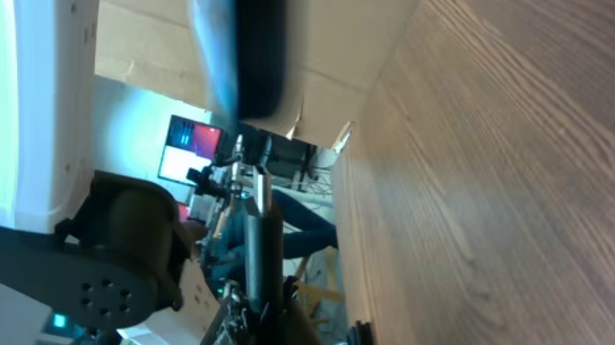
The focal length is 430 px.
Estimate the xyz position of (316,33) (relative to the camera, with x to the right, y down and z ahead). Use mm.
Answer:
(16, -260, 796)

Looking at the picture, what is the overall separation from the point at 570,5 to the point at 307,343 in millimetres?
430

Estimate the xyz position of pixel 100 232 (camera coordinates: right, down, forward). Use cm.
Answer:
(-13.5, 3.9, 27.0)

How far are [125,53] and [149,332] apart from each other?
69.3 centimetres

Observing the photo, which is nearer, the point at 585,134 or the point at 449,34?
the point at 585,134

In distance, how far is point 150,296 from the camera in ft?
0.887

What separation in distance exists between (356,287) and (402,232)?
0.126 m

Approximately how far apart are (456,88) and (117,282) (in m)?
0.428

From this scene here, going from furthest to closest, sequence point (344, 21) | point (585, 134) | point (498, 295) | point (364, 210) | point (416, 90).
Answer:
point (344, 21)
point (364, 210)
point (416, 90)
point (498, 295)
point (585, 134)

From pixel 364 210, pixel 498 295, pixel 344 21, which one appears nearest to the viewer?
pixel 498 295

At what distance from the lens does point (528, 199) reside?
1.217 ft

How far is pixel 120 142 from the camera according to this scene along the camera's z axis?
13.872 feet

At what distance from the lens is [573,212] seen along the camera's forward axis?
12.94 inches

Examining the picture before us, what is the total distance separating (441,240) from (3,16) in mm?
424

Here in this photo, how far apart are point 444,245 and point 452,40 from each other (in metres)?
0.270

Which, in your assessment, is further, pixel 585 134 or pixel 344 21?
pixel 344 21

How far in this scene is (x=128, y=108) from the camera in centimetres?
414.5

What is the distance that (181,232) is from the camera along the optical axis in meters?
0.336

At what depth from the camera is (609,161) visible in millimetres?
314

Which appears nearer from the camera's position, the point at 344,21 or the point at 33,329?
the point at 344,21

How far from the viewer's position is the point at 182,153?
4274 mm

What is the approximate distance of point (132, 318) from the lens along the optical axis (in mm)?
278

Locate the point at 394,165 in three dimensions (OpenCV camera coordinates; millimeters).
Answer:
(121, -11, 614)
